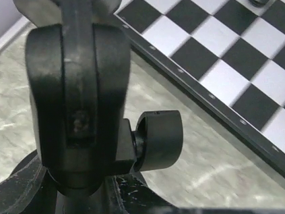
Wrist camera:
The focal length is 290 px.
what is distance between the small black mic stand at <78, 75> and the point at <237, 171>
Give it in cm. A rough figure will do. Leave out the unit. 25
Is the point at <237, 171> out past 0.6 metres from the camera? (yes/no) No.
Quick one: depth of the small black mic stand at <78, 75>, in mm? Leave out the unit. 65
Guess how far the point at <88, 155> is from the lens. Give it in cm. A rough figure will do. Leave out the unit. 9
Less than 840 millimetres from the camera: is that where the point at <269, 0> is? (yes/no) Yes.
